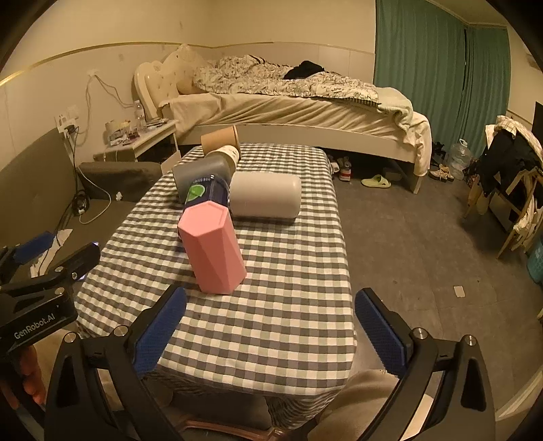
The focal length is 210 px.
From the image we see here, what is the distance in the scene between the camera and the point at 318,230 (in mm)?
316

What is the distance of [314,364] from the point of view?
0.173 metres

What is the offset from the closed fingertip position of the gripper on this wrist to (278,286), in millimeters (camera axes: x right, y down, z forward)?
(8, 34, 117)

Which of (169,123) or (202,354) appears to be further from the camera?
(169,123)

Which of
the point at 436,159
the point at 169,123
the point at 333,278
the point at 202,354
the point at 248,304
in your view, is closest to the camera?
the point at 202,354

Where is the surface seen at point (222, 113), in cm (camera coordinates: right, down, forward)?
(-32.4, -75.5, 120.6)

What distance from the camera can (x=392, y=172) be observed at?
144.8 cm

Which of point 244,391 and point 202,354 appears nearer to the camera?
point 244,391

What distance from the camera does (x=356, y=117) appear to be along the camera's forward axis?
110.6 centimetres

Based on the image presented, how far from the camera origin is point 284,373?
0.168 m

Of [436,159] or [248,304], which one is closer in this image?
[248,304]

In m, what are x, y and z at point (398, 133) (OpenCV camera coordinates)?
(0.839, -0.622, 1.087)

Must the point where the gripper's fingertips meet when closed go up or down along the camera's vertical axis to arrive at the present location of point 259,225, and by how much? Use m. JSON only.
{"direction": "up", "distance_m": 0.041}

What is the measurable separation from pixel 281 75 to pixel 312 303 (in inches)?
75.12

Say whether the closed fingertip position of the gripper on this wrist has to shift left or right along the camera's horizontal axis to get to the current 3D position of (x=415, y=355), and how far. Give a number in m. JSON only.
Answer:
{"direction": "right", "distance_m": 0.052}

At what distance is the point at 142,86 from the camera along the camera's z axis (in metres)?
1.013

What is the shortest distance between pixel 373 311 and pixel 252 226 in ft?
0.837

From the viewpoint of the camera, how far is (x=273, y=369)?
0.170 meters

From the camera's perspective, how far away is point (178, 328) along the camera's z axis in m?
0.199

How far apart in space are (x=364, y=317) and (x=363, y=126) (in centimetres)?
136.1

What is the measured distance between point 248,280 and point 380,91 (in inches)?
70.15

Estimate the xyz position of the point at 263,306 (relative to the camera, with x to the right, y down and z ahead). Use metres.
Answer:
(-0.009, 0.089, 0.225)

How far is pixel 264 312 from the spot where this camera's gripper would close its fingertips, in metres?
0.107

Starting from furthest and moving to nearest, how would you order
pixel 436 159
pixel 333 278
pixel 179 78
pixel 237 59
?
pixel 436 159, pixel 237 59, pixel 179 78, pixel 333 278

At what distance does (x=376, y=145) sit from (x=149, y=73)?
170.3 centimetres

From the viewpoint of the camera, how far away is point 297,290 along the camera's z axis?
24.0 centimetres

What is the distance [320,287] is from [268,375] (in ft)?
0.399
